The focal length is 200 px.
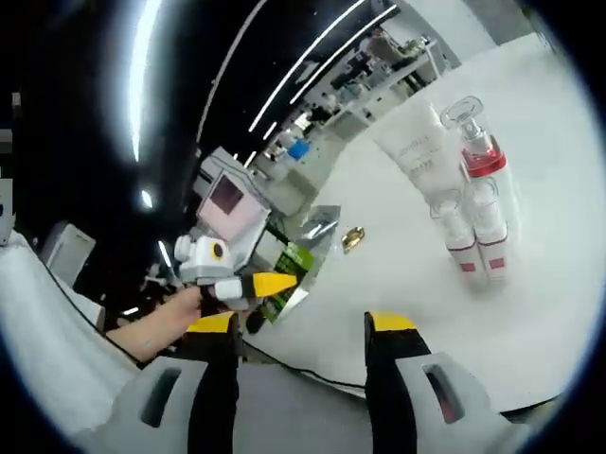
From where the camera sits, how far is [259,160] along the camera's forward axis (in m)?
4.985

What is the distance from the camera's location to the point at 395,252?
302 mm

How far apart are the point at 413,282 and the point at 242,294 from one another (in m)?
0.220

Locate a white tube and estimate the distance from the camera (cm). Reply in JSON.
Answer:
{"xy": [418, 147], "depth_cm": 12.6}

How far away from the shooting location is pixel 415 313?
0.655 feet

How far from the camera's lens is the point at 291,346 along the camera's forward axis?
345 millimetres

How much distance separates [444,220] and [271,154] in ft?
17.066

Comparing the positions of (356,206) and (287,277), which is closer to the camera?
(287,277)

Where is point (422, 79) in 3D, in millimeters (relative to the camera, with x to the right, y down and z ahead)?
(2310, -2806, 2469)

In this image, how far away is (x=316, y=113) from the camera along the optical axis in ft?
13.541

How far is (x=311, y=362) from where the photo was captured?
276 mm

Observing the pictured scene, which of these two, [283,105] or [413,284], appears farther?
[283,105]

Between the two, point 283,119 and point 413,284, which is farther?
point 283,119

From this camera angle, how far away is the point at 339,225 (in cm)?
53.4

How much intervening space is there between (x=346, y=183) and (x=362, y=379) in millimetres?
632

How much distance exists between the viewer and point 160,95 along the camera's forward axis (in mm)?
1769

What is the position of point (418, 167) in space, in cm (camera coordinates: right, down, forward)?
(9.5, -4.9, 13.7)

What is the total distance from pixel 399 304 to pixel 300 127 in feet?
16.077
